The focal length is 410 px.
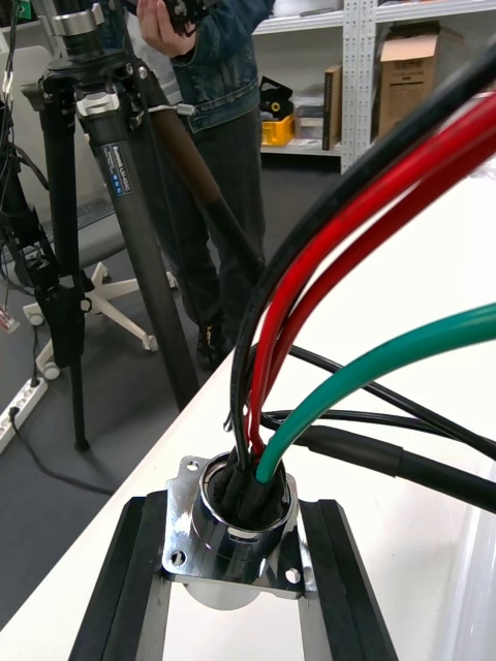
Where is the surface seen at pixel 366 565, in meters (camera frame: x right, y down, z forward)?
(0.084, 0.164, 0.278)

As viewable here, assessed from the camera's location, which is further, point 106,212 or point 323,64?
point 323,64

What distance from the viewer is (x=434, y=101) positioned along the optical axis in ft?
0.157

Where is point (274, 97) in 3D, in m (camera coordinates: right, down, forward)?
(0.187, -1.456, 2.528)

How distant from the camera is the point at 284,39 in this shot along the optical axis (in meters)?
2.411

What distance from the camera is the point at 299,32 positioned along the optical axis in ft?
7.691

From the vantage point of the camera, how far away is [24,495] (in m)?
1.146

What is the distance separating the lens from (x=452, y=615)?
0.250m

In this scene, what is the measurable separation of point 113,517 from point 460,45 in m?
2.650

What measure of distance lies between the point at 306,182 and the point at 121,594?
2.598 meters

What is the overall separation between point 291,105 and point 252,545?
2809 millimetres

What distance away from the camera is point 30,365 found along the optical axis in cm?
157.8

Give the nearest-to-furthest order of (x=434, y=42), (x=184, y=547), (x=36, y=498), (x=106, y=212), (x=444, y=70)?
(x=184, y=547) → (x=36, y=498) → (x=106, y=212) → (x=434, y=42) → (x=444, y=70)

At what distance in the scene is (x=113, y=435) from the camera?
49.61 inches

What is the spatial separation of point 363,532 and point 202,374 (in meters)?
1.145

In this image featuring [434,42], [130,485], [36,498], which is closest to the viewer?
[130,485]

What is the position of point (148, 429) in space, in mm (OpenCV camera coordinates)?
(-299, 312, 1257)

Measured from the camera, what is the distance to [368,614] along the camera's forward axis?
0.073 metres

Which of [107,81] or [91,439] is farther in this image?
[91,439]

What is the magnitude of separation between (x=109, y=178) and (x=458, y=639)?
0.518 meters

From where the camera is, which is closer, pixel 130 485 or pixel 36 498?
pixel 130 485

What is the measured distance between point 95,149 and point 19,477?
110.0 centimetres

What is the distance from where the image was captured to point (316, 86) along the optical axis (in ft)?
8.165
